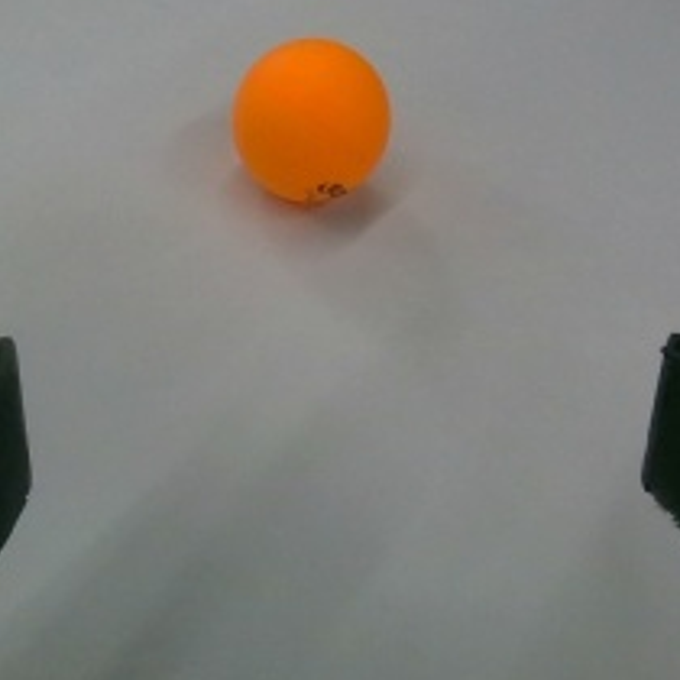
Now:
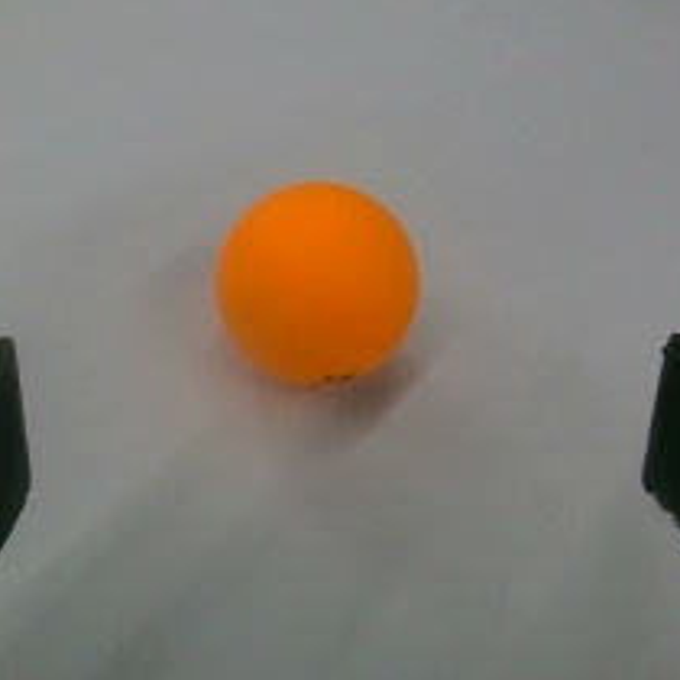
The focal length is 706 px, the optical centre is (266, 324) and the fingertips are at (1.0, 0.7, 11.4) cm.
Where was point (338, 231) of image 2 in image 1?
[330, 69]
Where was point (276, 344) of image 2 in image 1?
[282, 160]
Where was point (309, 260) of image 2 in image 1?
[306, 89]
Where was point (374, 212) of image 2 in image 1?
[356, 59]
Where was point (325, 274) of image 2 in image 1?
[319, 99]
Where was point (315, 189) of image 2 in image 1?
[310, 42]
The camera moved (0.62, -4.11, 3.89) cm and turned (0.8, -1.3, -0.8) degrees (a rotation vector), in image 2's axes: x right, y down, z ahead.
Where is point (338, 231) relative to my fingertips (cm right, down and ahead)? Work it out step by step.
Same point in image 1: (330, 69)
Lens distortion: small
Without the rotation = (330, 69) rotated by (-0.8, 1.3, 0.8) degrees = (349, 81)
Disparity in y = 81 - 231 = -150 px
Pixels from centre = 81 - 324 = -243 px
Depth = (focal length * move down - pixels from centre * move ahead) / disparity = (706 * (-4.11) - (-243) * 3.89) / (-150) = (-2901.66 - (-945.27)) / (-150) = -1956.39 / (-150) = 13.0 cm
Right of the camera = (x - centre x) * depth / focal length = (338 - 266) * 13.0 / 706 = 1.3 cm
Down from the camera = (y - centre y) * depth / focal length = (231 - 324) * 13.0 / 706 = -1.7 cm
Offset = (right, down, depth) - fingertips = (1.3, -1.7, 13.0) - (1.0, 0.7, 11.4) = (0.3, -2.4, 1.6) cm
Is that point where the fingertips would close? no
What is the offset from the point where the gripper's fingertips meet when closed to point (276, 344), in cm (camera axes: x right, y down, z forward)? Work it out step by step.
Same point in image 1: (282, 160)
Lens distortion: small
Without the rotation = (282, 160) rotated by (-0.8, 1.3, 0.8) degrees = (300, 171)
Disparity in y = 171 - 344 = -173 px
Pixels from centre = 171 - 324 = -153 px
Depth = (focal length * move down - pixels from centre * move ahead) / disparity = (706 * (-4.11) - (-153) * 3.89) / (-173) = (-2901.66 - (-595.17)) / (-173) = -2306.49 / (-173) = 13.3 cm
Right of the camera = (x - centre x) * depth / focal length = (276 - 266) * 13.3 / 706 = 0.2 cm
Down from the camera = (y - centre y) * depth / focal length = (344 - 324) * 13.3 / 706 = 0.4 cm
Offset = (right, down, depth) - fingertips = (0.2, 0.4, 13.3) - (1.0, 0.7, 11.4) = (-0.8, -0.3, 1.9) cm
Is that point where the fingertips would close? no
